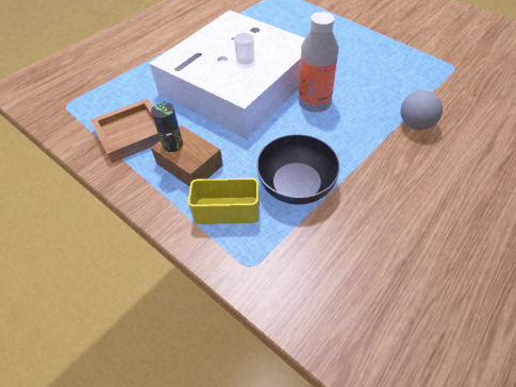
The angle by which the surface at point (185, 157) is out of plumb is 90°.
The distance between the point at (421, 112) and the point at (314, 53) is 16.6 centimetres.
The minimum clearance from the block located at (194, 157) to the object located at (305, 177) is 5.1 centimetres.
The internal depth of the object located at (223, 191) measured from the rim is 3.6 centimetres.
